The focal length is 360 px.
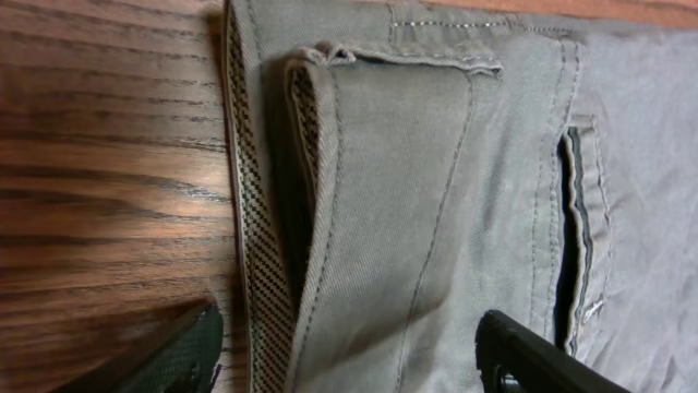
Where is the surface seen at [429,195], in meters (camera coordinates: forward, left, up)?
(0.080, -0.018, 0.000)

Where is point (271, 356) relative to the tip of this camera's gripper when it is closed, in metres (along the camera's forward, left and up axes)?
(0.002, 0.021, -0.010)

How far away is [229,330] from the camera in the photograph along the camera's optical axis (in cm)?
10.1

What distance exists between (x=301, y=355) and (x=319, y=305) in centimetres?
1.3

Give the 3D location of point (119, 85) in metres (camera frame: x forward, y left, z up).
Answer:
(0.079, 0.052, 0.025)

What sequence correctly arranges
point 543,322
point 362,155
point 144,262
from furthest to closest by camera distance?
point 543,322 > point 144,262 > point 362,155

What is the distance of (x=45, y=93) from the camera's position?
0.073m

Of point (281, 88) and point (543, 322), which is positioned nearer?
point (281, 88)

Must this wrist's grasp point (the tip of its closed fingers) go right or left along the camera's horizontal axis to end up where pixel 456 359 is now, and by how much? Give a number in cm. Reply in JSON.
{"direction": "right", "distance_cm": 3.3}

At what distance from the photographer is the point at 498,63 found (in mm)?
86

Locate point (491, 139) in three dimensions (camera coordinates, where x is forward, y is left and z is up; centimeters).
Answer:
(9.0, -3.6, 1.5)

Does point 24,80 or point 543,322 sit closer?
point 24,80

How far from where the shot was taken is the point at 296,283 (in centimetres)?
9.0

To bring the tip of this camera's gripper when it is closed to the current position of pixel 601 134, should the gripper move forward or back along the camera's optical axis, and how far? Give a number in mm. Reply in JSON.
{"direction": "forward", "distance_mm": 24}

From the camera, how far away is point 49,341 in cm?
8.1

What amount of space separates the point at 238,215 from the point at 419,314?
0.177 feet

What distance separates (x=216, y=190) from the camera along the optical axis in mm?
93

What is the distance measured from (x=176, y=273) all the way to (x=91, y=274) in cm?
1.8

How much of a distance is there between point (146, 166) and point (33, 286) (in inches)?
1.40

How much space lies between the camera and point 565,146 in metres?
0.109

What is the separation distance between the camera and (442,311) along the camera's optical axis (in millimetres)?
97

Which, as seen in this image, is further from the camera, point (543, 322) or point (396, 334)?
point (543, 322)

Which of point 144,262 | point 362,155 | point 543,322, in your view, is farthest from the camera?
point 543,322

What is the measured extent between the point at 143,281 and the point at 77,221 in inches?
0.81

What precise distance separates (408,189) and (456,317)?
4.8 centimetres

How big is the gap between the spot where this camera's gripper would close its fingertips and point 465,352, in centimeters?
4.1

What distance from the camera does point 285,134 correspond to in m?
0.082
